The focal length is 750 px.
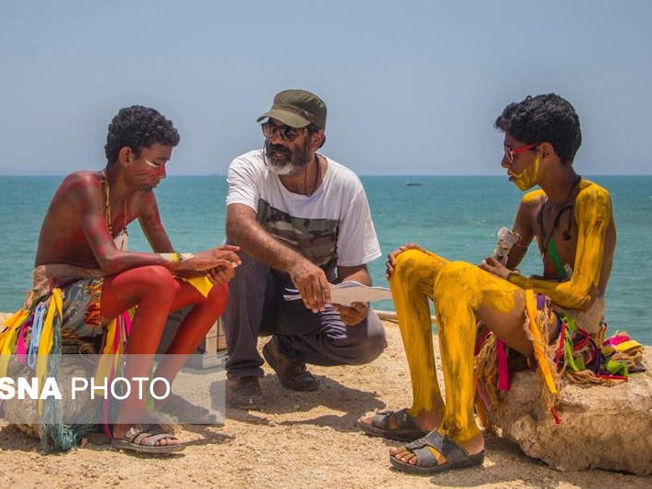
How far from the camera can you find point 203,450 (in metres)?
3.59

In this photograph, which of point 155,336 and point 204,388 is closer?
point 155,336

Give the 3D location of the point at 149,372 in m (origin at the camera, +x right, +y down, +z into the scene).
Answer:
(-0.87, 0.63, 3.69)

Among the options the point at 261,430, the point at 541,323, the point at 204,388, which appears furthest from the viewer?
the point at 204,388

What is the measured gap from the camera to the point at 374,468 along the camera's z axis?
3388mm

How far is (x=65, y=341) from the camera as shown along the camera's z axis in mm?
3706

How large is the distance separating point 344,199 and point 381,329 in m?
0.83

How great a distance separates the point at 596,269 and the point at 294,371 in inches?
86.4

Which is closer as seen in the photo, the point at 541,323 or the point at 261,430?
the point at 541,323

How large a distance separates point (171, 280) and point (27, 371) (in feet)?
2.77

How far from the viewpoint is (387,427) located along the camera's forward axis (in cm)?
383

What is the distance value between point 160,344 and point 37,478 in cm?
197

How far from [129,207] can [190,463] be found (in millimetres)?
1467

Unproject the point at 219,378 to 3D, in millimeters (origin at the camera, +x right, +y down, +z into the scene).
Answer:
(-711, 895, 5025)

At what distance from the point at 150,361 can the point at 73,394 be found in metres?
0.40

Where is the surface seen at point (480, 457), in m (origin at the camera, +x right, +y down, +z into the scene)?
(0.69, 0.95, 3.40)

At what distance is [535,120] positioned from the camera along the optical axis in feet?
11.7

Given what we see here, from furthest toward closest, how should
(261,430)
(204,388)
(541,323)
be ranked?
(204,388), (261,430), (541,323)

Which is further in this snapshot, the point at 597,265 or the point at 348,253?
the point at 348,253

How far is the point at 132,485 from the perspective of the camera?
3.12m

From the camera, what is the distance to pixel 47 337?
11.8 ft

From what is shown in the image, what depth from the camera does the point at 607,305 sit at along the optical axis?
13.2 meters

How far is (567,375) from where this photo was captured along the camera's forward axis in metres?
3.44
